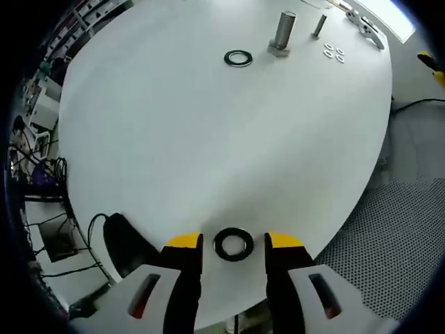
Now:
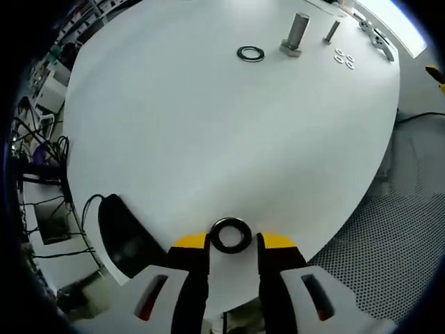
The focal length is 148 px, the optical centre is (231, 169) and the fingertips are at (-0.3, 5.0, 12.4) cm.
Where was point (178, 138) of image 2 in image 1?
[172, 151]
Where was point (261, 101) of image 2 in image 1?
[253, 107]
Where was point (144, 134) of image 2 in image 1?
[139, 150]
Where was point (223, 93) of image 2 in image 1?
[214, 103]
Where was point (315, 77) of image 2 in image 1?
[305, 76]
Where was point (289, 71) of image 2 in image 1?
[279, 72]
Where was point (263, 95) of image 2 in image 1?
[254, 101]
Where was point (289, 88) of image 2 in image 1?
[280, 91]
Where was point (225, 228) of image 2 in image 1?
[227, 238]
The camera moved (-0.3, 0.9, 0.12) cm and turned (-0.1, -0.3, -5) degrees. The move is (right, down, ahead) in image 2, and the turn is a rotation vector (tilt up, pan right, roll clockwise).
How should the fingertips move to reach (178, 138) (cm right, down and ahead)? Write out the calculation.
In image 1: (172, 151)
Lens distortion: small
Without the rotation = (172, 151) rotated by (0.1, 0.3, 5) degrees = (175, 146)
Disparity in y = 146 - 138 = 8 px, too small to triangulate
Depth ≈ 13.5 cm
Right of the camera ≈ -5.1 cm
Down from the camera ≈ -3.1 cm
Offset = (right, down, depth) - fingertips = (-5.1, -3.1, 13.5) - (-0.3, 5.0, 12.4) = (-4.8, -8.1, 1.1) cm
Between the fingers? no
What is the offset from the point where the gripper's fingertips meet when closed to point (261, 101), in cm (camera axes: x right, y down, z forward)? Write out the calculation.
In image 1: (253, 107)
Lens distortion: small
Without the rotation = (253, 107) rotated by (0.1, 0.3, 5) degrees = (259, 109)
Disparity in y = 109 - 101 = 8 px, too small to triangulate
Depth ≈ 13.7 cm
Right of the camera ≈ 3.1 cm
Down from the camera ≈ -7.0 cm
Offset = (right, down, depth) - fingertips = (3.1, -7.0, 13.7) - (-0.3, 5.0, 12.4) = (3.4, -12.0, 1.3) cm
Between the fingers? no
